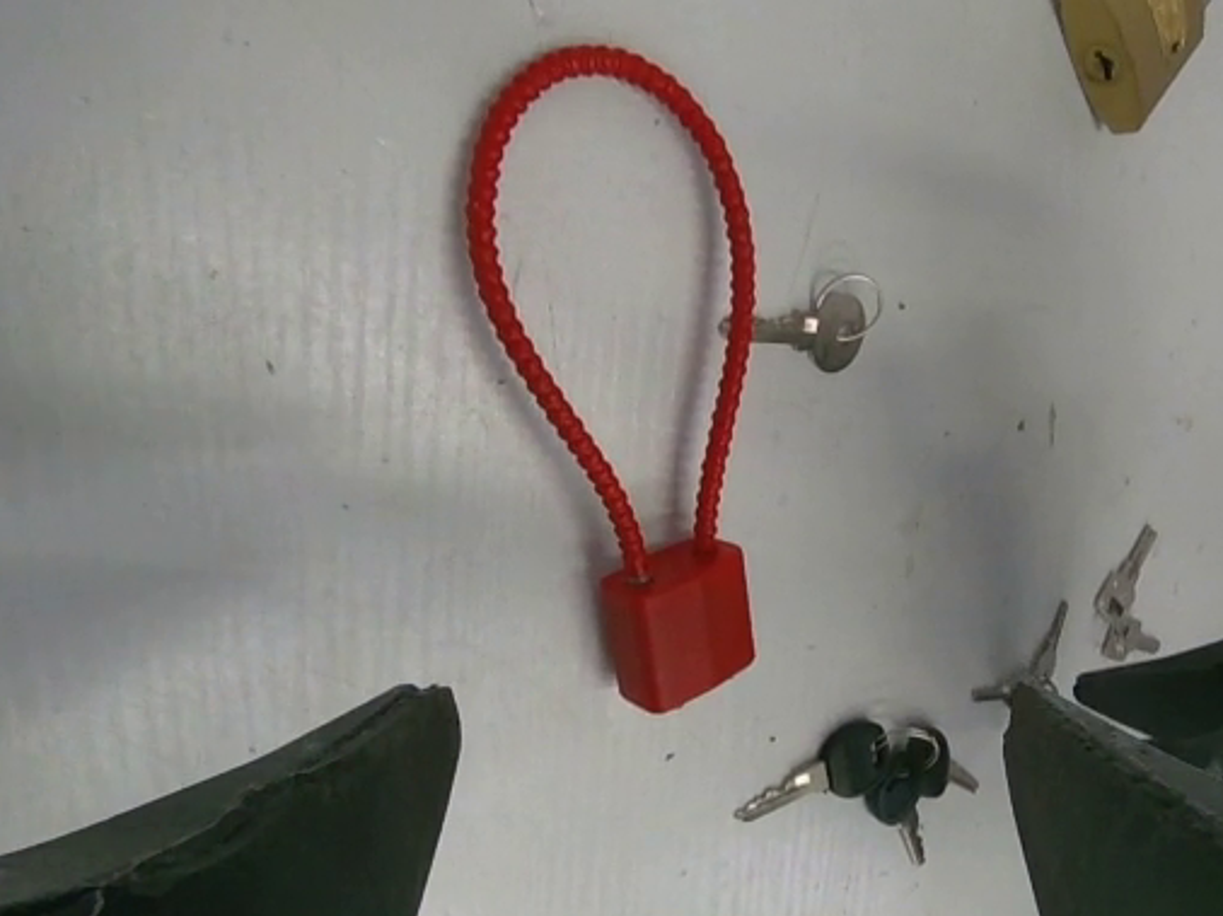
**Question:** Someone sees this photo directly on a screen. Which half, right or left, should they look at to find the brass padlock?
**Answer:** Right

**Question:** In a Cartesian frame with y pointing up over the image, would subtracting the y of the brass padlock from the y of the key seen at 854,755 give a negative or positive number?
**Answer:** Negative

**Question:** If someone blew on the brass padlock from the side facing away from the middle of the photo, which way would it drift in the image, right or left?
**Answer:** Left

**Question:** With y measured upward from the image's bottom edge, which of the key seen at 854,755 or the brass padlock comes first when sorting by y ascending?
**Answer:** The key

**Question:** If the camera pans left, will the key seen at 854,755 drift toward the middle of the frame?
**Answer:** No

